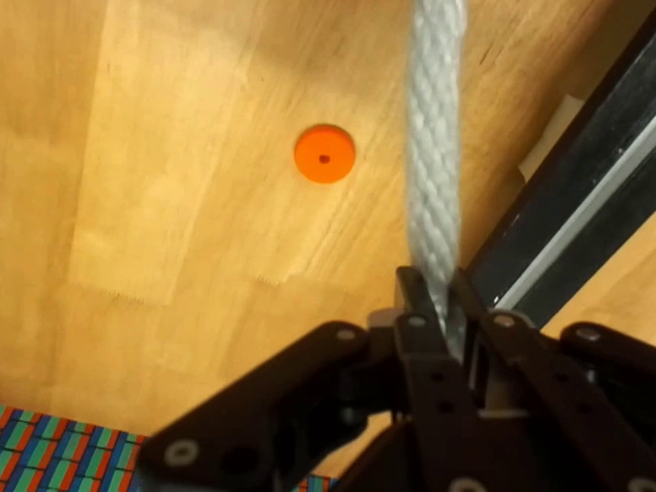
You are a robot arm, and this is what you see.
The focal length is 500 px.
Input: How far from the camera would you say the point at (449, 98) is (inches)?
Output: 5.0 inches
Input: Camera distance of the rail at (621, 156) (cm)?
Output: 24.4 centimetres
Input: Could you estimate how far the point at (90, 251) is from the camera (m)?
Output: 0.377 metres
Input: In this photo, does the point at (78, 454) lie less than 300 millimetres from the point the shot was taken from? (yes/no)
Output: No
